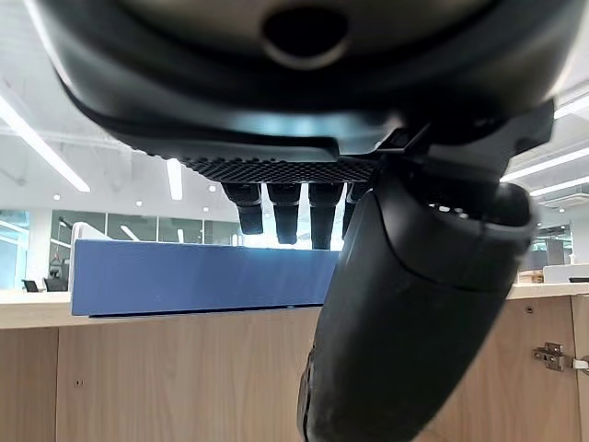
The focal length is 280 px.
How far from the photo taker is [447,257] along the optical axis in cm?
5.3

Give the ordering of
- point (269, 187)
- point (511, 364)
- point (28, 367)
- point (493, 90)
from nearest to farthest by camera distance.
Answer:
point (493, 90) < point (269, 187) < point (28, 367) < point (511, 364)

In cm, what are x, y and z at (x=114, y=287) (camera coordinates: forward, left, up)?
(11.9, 8.2, -2.4)

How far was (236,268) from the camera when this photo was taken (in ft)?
0.47

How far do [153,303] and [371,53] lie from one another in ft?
0.41

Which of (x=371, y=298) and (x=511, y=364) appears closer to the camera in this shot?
(x=371, y=298)

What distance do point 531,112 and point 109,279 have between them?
148mm

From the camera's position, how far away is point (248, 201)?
13.3cm

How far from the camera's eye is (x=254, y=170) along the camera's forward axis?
0.281ft

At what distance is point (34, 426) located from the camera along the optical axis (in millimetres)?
282

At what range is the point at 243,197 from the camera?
129 mm

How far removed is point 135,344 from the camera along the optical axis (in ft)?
1.34

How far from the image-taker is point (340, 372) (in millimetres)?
71

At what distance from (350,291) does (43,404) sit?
0.42m

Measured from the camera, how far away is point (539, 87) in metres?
0.05

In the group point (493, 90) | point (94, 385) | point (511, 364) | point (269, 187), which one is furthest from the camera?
point (511, 364)

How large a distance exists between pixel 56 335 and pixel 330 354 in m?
0.40

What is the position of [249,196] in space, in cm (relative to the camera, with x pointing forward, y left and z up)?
(13.0, 2.7, 1.7)

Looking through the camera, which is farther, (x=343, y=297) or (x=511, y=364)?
(x=511, y=364)

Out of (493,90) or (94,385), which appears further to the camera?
(94,385)

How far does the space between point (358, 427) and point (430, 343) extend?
0.03m

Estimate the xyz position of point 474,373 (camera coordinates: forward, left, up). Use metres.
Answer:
(0.610, -0.363, -0.306)

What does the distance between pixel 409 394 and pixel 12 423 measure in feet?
1.23
